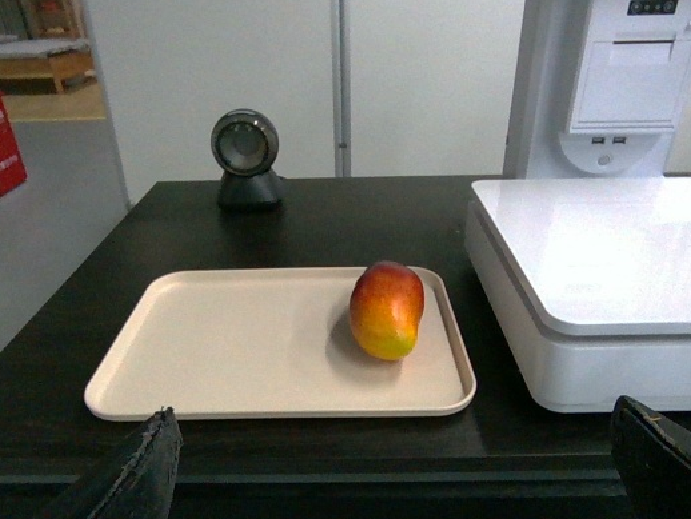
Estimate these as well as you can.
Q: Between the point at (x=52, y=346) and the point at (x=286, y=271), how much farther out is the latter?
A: The point at (x=286, y=271) is farther by 94 mm.
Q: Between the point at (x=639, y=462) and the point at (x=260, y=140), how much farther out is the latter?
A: The point at (x=260, y=140) is farther by 646 mm.
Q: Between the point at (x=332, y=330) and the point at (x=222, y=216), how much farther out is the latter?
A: The point at (x=222, y=216) is farther by 251 mm.
